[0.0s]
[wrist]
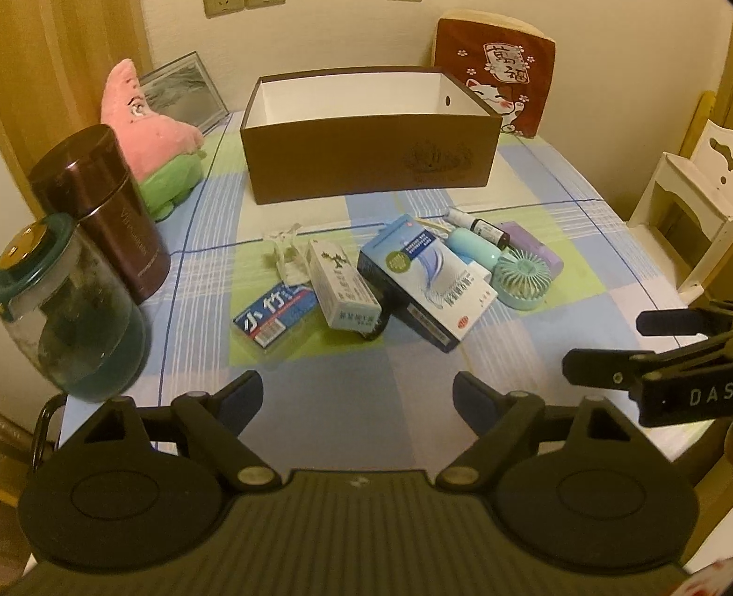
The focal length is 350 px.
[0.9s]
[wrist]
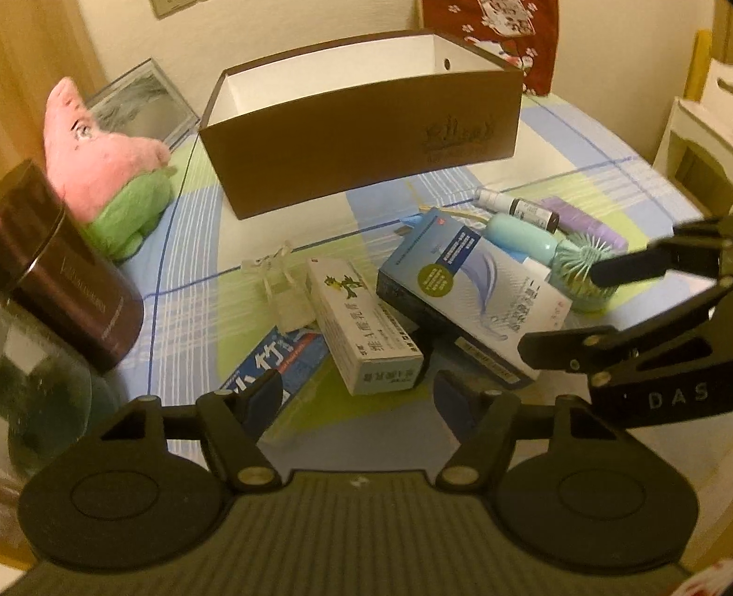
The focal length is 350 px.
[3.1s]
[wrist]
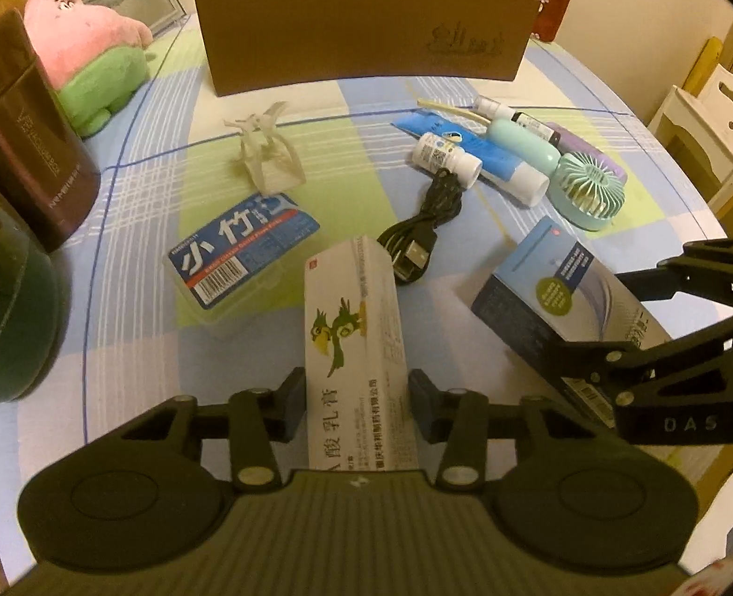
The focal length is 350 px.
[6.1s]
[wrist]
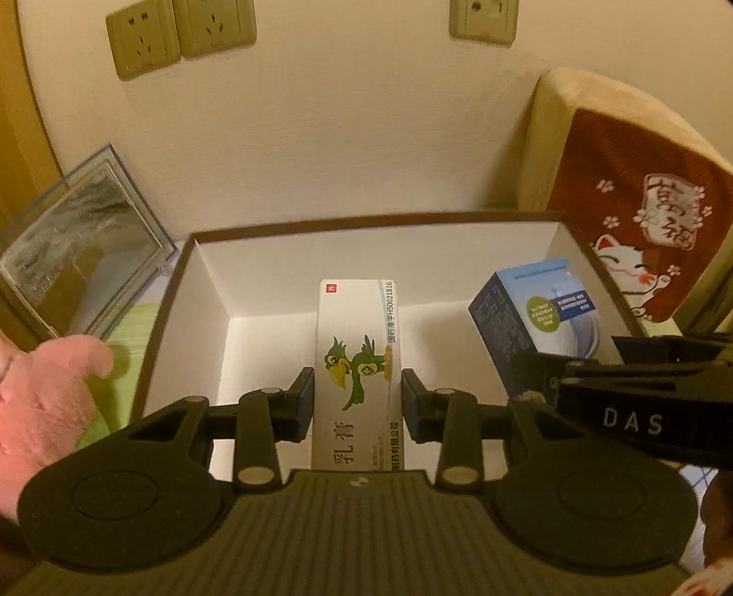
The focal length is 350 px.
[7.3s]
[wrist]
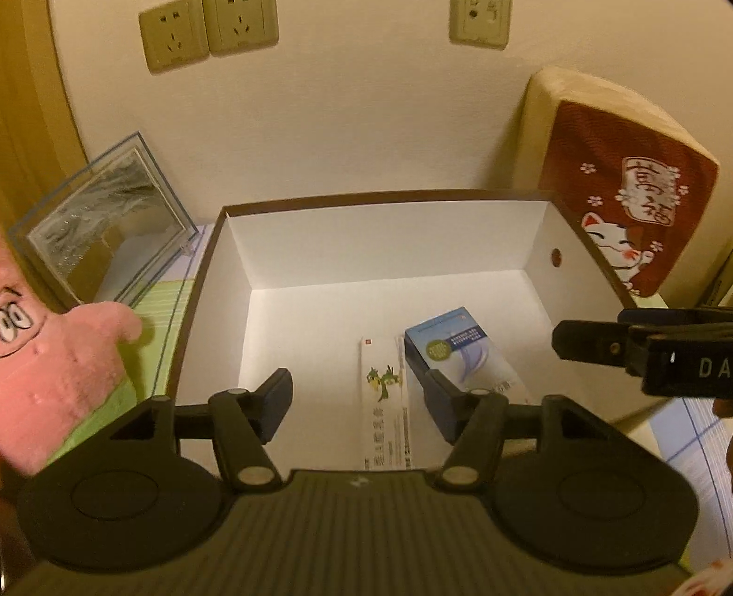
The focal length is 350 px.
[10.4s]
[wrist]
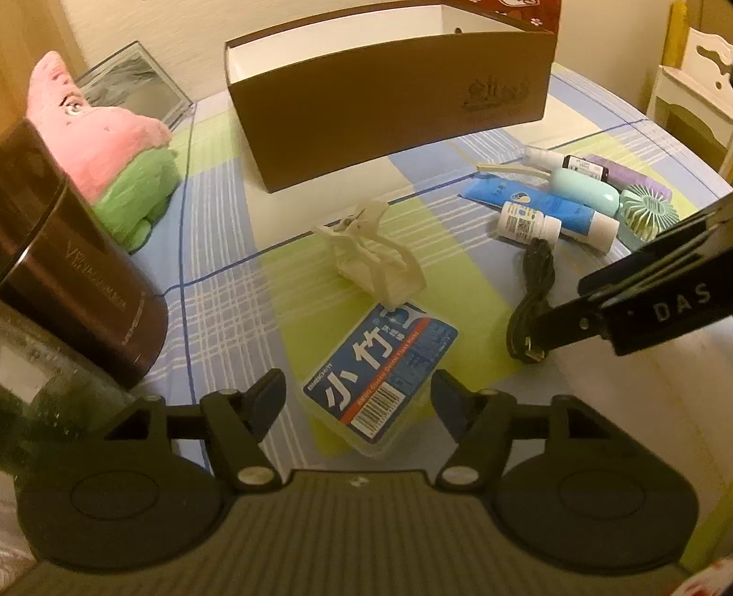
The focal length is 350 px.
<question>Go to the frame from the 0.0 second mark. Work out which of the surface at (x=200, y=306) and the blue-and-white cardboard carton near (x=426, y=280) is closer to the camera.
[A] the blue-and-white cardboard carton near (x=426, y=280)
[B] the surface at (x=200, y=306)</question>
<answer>A</answer>
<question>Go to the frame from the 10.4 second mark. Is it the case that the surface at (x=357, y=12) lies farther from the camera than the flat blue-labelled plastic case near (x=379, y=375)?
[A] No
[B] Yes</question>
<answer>B</answer>
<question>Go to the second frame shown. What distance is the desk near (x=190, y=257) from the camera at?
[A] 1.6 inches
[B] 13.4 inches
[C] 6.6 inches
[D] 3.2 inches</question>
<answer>B</answer>
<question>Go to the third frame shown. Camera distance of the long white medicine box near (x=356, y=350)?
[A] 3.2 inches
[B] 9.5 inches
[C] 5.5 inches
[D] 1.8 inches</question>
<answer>C</answer>
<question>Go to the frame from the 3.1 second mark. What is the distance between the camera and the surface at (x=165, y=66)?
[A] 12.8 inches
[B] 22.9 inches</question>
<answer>A</answer>
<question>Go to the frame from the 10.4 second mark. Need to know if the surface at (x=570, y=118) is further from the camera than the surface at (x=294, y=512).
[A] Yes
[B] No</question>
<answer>A</answer>
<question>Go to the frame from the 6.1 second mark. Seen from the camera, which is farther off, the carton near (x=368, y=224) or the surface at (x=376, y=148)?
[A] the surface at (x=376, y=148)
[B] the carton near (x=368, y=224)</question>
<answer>A</answer>
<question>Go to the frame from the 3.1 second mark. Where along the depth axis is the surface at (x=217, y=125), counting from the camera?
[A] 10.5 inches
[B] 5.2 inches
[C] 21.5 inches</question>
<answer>A</answer>
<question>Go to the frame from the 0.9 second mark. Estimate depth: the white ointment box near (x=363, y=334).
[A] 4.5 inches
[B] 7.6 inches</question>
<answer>B</answer>
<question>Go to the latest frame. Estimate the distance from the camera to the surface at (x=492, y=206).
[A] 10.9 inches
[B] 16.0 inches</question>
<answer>A</answer>
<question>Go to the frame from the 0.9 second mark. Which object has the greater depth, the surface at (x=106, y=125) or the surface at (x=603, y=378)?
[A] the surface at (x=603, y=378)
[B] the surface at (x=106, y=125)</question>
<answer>B</answer>
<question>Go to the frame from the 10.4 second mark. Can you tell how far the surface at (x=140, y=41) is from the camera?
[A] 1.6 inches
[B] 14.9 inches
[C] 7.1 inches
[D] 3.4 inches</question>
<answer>B</answer>
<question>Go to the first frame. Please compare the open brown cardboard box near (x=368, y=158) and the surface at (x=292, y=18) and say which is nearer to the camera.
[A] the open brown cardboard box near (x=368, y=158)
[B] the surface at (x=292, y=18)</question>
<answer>A</answer>
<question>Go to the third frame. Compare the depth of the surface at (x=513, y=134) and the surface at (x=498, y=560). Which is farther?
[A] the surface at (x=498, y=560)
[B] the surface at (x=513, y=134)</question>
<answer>B</answer>
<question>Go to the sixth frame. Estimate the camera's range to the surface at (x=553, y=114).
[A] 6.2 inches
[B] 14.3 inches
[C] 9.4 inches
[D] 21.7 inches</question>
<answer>B</answer>
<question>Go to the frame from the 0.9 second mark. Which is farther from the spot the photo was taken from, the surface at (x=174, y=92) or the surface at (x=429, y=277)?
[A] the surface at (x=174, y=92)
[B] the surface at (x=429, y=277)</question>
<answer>A</answer>
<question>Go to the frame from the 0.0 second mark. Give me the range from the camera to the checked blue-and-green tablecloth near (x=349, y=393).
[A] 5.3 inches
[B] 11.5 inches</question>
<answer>B</answer>
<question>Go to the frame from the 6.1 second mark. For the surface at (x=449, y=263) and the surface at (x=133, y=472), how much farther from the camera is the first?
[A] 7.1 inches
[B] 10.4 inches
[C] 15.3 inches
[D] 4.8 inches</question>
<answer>B</answer>
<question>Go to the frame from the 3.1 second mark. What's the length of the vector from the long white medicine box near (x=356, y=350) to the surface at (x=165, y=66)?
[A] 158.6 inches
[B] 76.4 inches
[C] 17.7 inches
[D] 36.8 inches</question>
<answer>C</answer>
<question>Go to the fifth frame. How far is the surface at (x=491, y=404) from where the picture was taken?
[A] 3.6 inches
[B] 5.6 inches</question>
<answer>A</answer>
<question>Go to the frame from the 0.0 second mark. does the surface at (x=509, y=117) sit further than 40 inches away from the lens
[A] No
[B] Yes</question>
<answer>A</answer>
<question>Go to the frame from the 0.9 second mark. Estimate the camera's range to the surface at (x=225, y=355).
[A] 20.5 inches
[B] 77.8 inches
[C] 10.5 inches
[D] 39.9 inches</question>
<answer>C</answer>
